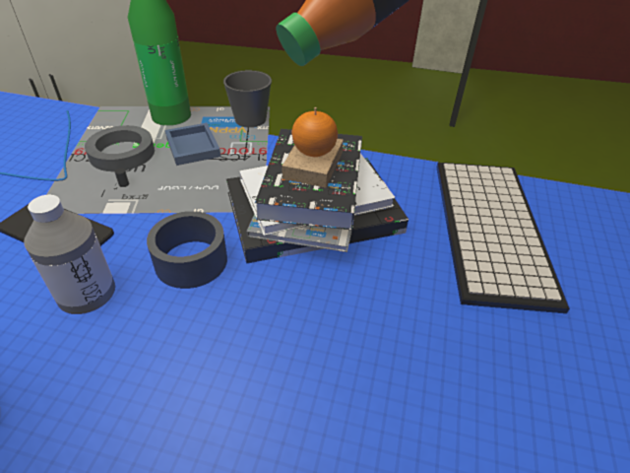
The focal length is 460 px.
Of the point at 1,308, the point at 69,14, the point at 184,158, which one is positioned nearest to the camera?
the point at 1,308

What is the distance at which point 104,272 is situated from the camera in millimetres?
553

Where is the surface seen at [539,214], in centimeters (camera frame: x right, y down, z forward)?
(34.8, -3.4, 71.6)

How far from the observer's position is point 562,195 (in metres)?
0.75

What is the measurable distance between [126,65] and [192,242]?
125.0 centimetres

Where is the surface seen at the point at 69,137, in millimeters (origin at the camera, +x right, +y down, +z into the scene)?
(-443, -179, 836)

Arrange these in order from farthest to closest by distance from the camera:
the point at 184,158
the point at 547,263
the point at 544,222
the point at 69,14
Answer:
the point at 69,14 → the point at 184,158 → the point at 544,222 → the point at 547,263

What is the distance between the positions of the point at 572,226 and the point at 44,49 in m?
1.56

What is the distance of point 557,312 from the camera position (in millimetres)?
573

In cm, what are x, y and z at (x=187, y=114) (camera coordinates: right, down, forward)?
(-24.5, -23.4, 89.1)

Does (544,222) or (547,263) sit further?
(544,222)

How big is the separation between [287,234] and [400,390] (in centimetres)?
24.1

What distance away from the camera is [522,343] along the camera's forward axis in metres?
0.54

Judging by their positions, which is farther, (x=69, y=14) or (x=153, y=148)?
(x=69, y=14)

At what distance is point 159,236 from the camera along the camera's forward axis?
0.60 metres

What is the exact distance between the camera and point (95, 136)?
801 millimetres

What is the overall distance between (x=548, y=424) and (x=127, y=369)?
1.461ft

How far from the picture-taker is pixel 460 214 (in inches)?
27.02

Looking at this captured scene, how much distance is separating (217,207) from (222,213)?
0.056 ft

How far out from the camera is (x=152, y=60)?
794 millimetres

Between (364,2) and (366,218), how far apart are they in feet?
1.26

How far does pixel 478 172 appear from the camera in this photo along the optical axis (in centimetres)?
76.8
